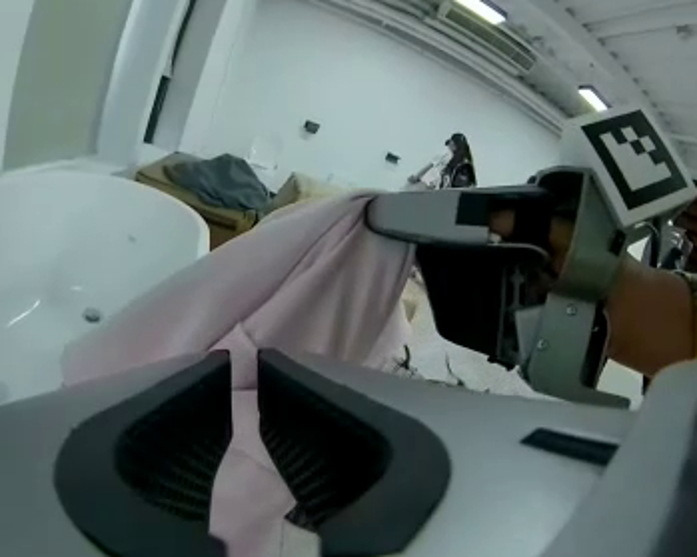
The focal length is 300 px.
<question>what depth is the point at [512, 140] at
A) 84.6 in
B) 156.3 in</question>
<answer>B)</answer>
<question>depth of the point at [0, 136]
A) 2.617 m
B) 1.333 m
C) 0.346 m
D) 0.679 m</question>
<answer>C)</answer>
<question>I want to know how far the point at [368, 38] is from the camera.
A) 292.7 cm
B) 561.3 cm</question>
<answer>A)</answer>
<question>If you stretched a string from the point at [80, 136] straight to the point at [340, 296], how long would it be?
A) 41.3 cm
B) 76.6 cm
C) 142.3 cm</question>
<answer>C)</answer>
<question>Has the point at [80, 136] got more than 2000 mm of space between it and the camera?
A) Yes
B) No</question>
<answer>B)</answer>
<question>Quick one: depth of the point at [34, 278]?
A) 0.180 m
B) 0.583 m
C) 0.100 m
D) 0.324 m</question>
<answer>B)</answer>
